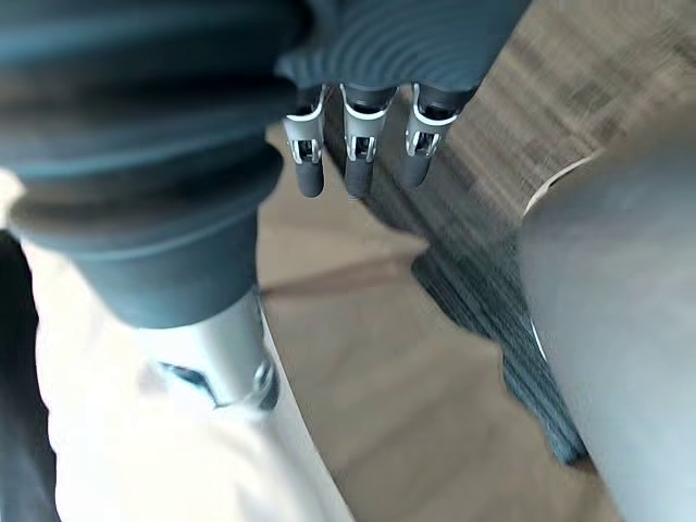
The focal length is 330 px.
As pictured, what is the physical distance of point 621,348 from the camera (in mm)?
107

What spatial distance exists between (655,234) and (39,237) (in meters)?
0.164

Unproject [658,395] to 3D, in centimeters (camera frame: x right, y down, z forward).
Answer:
(9.4, 3.6, 9.5)

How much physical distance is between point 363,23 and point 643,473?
0.140m

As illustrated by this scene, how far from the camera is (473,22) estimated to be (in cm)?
5.8

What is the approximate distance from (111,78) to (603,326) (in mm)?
148

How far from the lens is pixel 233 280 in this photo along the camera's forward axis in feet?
0.292

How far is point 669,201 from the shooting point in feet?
0.335

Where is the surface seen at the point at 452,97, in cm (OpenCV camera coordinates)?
(3.2, -5.0, 9.3)

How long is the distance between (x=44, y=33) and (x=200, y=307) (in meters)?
0.063

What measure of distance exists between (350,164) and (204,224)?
4.69 inches

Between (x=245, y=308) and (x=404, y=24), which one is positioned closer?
(x=404, y=24)

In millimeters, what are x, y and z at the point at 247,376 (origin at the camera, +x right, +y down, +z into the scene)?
(-34, 38, 120)

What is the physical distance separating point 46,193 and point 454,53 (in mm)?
80

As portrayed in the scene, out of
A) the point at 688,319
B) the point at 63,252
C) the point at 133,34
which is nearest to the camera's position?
the point at 133,34

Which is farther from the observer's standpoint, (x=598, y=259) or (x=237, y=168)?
(x=598, y=259)

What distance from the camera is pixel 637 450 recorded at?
0.324 ft

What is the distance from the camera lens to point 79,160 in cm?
5.0

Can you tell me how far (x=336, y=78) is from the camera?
6.6 cm

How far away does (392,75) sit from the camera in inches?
2.61

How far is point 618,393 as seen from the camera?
4.20 inches

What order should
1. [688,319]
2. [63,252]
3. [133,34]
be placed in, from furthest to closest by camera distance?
[688,319] > [63,252] > [133,34]

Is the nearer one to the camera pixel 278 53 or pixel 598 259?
pixel 278 53
